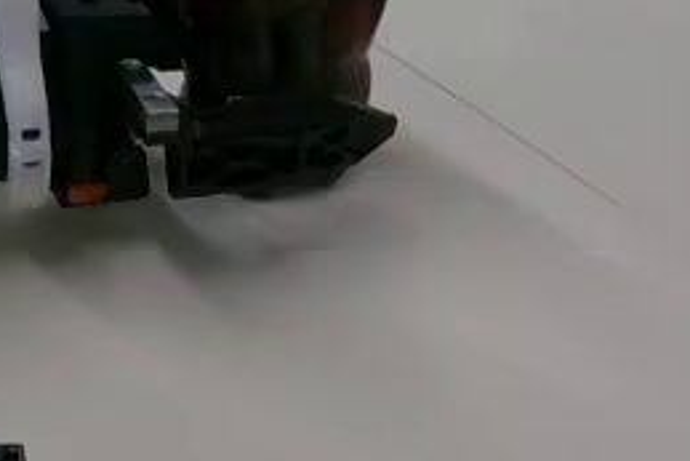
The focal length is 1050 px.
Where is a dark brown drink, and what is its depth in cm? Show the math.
Pixel: (281, 6)
Edges: (182, 6), (382, 6)
Span in the image = 382 - 182 = 200 px
True span ≈ 6.1 cm
Distance from the camera = focal length * true span / span in the image = 1050 * 6.1 / 200 = 32.0 cm
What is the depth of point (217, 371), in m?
0.291
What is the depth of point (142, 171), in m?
0.321
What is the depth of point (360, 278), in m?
0.326
